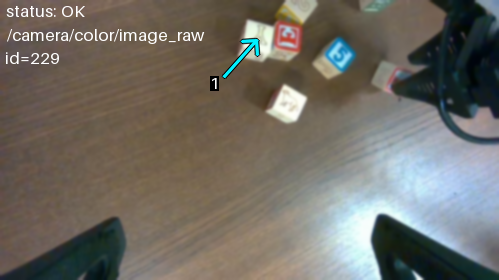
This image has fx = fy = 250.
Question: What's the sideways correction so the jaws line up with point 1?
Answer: right by 0.7 centimetres

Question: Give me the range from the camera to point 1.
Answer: 26.2 centimetres

